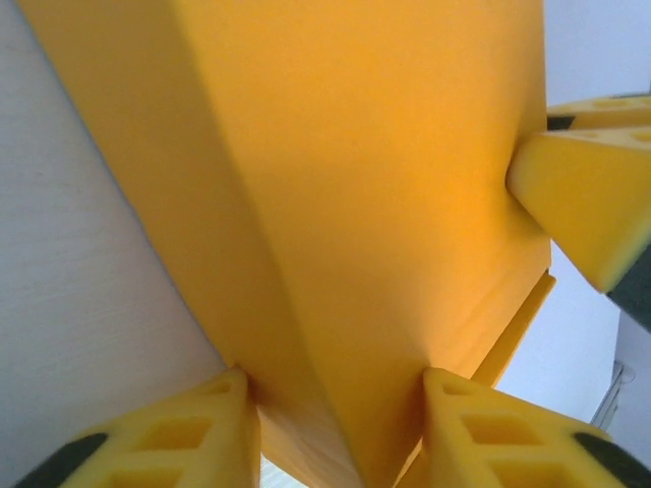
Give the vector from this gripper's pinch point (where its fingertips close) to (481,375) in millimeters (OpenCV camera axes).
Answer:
(44, 3, 21)

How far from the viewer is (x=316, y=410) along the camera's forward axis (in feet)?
0.240

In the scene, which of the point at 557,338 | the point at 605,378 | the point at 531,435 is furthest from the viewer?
the point at 605,378

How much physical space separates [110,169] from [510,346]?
0.118 meters

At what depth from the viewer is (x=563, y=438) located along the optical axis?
0.201ft

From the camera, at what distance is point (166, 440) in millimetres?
72

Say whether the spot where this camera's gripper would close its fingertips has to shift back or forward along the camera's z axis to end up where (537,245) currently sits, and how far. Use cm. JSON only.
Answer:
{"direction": "forward", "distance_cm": 4.1}

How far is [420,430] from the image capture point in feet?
0.286

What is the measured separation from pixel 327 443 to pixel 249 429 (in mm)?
16

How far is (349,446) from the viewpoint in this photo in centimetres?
7.5

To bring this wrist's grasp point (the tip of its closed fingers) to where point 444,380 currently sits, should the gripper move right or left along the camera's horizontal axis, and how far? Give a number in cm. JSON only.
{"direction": "right", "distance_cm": 2.3}

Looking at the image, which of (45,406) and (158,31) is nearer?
(158,31)

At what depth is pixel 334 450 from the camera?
0.257 ft

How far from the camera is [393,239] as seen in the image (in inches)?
2.96

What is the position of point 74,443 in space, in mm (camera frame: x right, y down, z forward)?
(-39, 32, 62)

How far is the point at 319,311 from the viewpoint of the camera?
64 mm

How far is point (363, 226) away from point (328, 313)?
0.016 m

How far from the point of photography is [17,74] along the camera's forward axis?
6.1 centimetres

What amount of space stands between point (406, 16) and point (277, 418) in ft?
0.276

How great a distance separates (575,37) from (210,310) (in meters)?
0.281

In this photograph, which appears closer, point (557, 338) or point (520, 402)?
point (520, 402)

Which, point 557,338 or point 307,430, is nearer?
point 307,430

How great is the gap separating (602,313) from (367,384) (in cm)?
46.6

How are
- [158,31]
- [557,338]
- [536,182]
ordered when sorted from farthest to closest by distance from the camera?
[557,338] → [536,182] → [158,31]

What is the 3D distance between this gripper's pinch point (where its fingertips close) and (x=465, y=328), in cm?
3.9

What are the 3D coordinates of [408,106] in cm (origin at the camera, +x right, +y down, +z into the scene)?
(1.5, -2.5, 7.2)

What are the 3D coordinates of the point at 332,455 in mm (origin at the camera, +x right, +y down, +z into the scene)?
(2, 43, 80)
